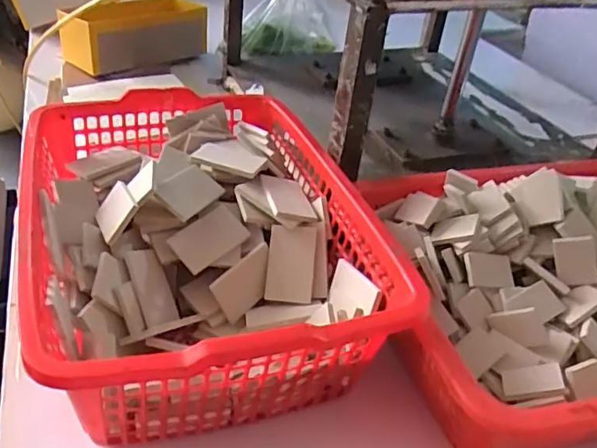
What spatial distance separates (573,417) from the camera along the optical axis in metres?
0.48

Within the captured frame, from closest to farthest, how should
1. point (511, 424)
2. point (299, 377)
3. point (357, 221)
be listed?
point (511, 424) < point (299, 377) < point (357, 221)

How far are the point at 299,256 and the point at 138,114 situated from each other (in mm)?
313

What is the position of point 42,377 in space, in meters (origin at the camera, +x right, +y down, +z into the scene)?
(-0.189, 0.114, 0.402)

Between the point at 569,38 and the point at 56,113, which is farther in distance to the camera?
the point at 569,38

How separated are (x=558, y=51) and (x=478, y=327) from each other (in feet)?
3.62

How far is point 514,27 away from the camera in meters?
2.24

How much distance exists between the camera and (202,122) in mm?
787

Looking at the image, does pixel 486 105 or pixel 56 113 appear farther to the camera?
pixel 486 105

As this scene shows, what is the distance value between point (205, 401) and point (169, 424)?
0.161 feet

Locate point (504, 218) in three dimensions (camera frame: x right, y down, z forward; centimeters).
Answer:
(23.2, -0.7, 66.7)

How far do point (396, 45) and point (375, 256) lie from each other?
2.473ft

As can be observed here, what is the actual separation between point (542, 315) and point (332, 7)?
2.549ft

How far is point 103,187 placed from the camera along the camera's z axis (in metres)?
0.71

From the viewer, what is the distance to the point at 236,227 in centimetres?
67.9

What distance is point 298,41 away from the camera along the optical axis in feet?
4.05

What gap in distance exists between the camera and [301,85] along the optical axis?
1.10 meters

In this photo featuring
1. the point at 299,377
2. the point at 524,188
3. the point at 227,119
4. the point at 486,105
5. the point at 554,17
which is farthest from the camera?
the point at 554,17

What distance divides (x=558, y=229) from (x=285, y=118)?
384mm

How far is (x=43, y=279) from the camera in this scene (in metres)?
0.52

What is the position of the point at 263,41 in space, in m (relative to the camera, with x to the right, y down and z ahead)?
(-0.077, -0.400, 1.221)

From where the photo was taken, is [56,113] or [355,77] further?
[56,113]

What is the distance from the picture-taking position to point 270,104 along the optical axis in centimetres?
84.4
